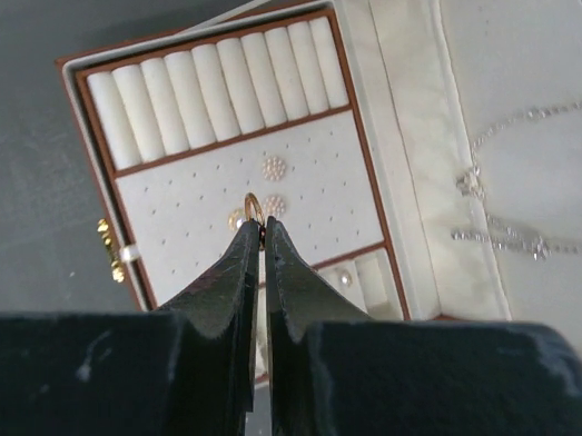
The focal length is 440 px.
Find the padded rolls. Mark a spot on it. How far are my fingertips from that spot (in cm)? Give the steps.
Where the fingertips would meet: pixel (263, 232), depth ≈ 14.9 cm
Padded rolls: pixel (210, 87), depth ≈ 25.7 cm
Ahead = object depth - fingertip depth = 25.7 - 14.9 = 10.8 cm
Right of the fingertips ≈ -3.4 cm
Down from the fingertips ≈ -7.0 cm
Total distance = √(ahead² + right² + down²) = √(10.8² + (-3.4)² + (-7.0)²) = 13.3 cm
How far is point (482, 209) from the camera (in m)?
0.24
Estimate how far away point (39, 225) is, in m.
0.30
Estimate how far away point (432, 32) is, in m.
0.23
